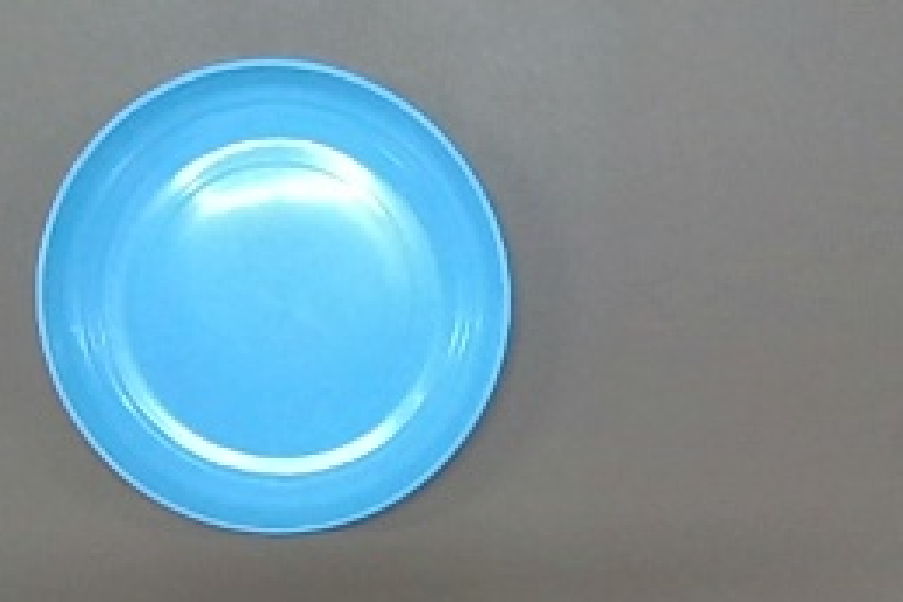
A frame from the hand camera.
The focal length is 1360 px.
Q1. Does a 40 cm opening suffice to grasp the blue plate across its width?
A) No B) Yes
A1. B

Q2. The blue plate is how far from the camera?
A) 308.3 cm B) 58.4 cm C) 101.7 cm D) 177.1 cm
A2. B

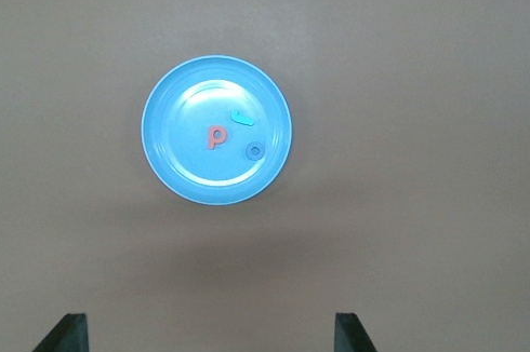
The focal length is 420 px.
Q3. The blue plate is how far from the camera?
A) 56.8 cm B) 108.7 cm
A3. A

